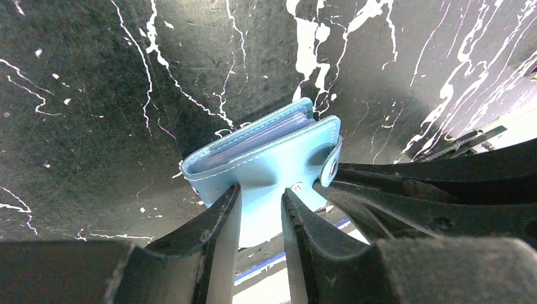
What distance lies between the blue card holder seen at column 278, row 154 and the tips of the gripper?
27 millimetres
